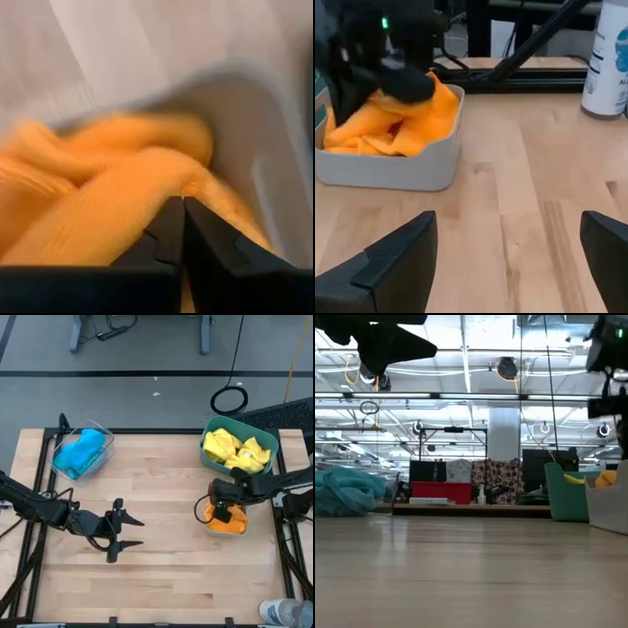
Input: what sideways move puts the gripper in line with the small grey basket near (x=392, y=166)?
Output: For the small grey basket near (x=392, y=166): 11.5 cm left.
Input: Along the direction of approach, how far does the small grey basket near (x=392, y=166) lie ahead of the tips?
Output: 25.0 cm forward.
